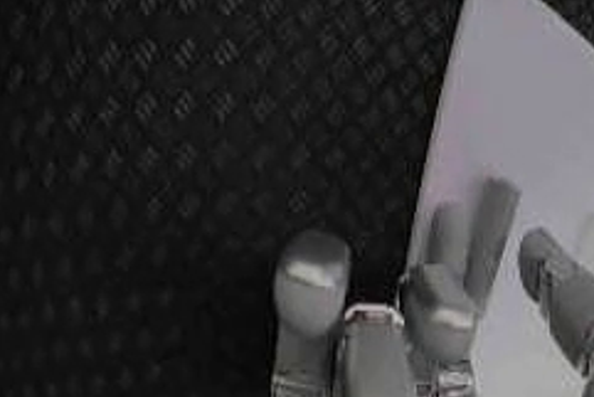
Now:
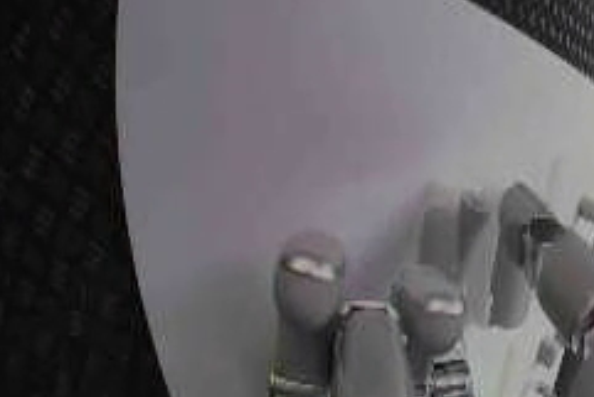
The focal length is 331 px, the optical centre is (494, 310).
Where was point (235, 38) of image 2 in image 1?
[518, 68]
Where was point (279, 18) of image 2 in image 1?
[541, 66]
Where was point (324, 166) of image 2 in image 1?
[542, 172]
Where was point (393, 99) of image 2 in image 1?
[586, 143]
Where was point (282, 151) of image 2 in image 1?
[524, 151]
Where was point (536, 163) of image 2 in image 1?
out of view
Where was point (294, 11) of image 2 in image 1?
[549, 65]
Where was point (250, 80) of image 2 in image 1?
[519, 98]
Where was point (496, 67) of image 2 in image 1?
out of view
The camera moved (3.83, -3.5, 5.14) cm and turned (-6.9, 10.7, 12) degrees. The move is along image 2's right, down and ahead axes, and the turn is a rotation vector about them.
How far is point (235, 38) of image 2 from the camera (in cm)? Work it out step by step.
Match in image 1: (518, 68)
Lens distortion: too large to triangulate
Depth ≈ 6.0 cm
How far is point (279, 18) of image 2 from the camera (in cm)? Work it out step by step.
Match in image 1: (541, 66)
Lens distortion: too large to triangulate
Depth ≈ 6.8 cm
